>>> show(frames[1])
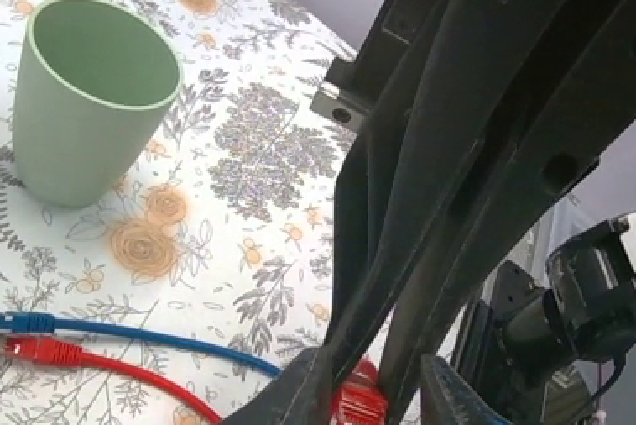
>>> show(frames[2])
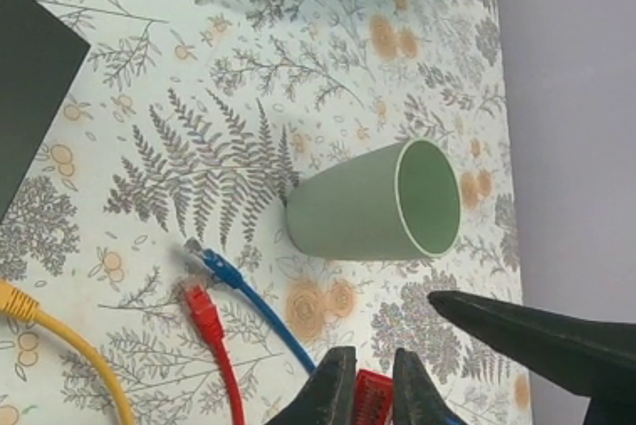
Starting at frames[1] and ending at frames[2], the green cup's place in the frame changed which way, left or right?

right

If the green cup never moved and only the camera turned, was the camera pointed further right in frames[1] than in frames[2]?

yes

